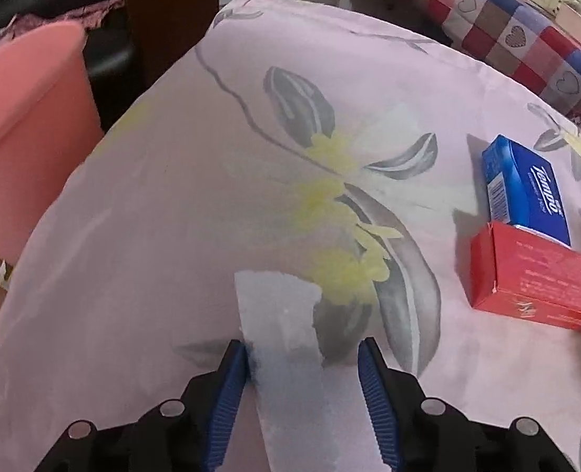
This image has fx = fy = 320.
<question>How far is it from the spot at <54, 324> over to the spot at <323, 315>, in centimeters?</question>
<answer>about 12.6 centimetres</answer>
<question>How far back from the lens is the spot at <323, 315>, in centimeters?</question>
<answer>about 13.6 centimetres</answer>
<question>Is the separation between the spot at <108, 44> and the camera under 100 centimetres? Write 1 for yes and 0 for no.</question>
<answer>1</answer>
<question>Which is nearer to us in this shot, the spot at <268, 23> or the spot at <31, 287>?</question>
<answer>the spot at <31, 287></answer>
